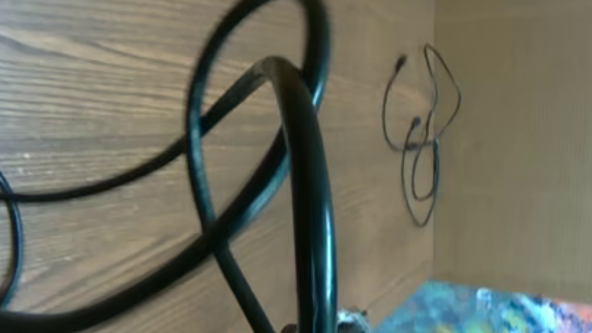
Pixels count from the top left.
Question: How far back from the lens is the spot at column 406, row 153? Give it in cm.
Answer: 93.5 centimetres, roughly.

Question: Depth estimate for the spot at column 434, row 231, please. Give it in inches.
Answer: Roughly 43.5 inches.

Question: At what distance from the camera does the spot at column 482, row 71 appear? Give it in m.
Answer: I'd say 1.017 metres.

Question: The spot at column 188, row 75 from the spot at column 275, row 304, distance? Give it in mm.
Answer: approx 293 millimetres

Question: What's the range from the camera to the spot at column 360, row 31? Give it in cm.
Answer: That's 75.7 centimetres.

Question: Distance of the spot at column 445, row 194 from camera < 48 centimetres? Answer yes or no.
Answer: no

